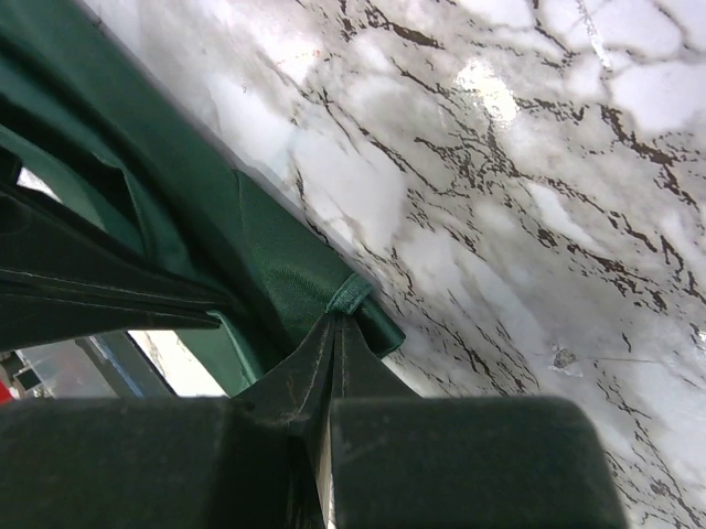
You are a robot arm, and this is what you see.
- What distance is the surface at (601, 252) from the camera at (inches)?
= 3.6
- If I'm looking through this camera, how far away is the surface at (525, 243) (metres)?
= 0.102
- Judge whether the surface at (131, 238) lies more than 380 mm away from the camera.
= nope
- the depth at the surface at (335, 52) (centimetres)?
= 11.0
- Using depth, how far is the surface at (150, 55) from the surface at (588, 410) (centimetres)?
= 18.3
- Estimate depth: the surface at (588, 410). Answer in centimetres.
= 11.2
